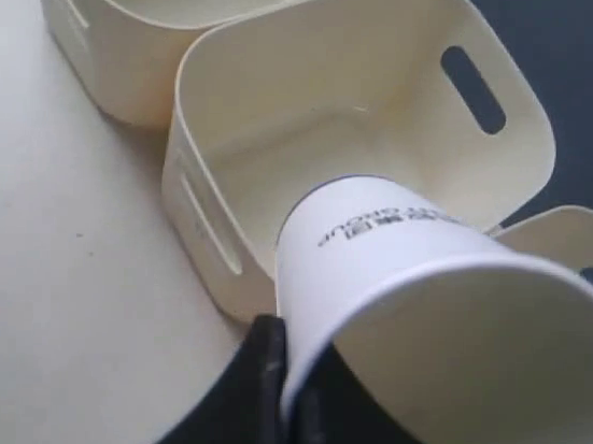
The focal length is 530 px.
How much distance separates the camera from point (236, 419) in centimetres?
7.6

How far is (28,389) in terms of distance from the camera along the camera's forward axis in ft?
1.113

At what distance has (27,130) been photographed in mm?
388

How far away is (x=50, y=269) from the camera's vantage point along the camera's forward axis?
0.365m

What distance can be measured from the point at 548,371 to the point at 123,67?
0.968ft

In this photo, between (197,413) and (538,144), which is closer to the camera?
(197,413)

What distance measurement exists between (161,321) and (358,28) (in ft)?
0.854

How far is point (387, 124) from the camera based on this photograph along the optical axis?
48.7cm

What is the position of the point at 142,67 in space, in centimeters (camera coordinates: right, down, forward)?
(-9.5, -9.6, 32.7)

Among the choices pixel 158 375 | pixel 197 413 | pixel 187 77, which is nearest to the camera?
pixel 197 413

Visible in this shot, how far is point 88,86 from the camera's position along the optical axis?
0.390 m

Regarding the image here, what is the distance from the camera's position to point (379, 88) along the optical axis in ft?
1.526

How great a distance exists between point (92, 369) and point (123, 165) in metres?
0.150

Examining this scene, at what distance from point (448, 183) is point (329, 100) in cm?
12.5

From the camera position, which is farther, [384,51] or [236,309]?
[384,51]

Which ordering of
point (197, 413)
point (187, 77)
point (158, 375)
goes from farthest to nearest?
1. point (158, 375)
2. point (187, 77)
3. point (197, 413)

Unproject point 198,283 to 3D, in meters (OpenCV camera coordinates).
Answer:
(-0.073, 0.046, 0.398)

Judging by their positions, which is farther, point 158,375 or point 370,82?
point 370,82

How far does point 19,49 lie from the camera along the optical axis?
1.325ft

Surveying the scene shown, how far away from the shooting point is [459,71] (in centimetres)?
44.2

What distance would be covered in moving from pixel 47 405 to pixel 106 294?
0.078 metres

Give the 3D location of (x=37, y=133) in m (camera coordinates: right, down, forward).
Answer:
(-0.191, -0.065, 0.390)

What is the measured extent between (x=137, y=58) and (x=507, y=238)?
0.257m
